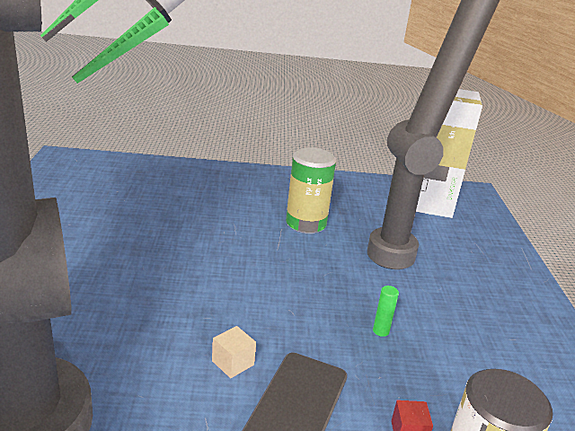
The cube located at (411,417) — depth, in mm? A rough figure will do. 593 mm
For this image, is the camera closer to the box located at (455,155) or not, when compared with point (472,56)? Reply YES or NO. NO
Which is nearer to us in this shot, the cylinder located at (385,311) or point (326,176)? the cylinder located at (385,311)
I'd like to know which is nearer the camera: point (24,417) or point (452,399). point (24,417)
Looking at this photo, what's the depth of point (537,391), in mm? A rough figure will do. 530 mm
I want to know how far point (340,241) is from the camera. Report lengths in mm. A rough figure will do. 925 mm
